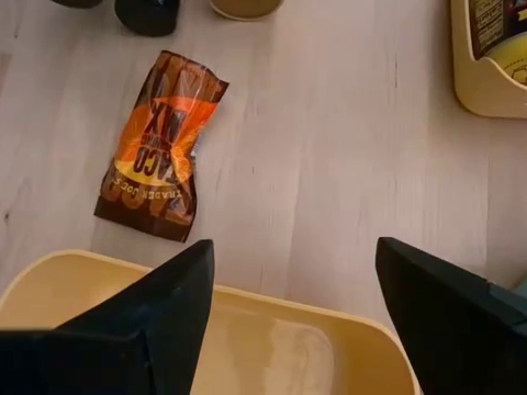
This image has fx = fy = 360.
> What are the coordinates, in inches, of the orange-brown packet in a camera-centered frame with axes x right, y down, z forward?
[-3.0, -0.3, 9.6]
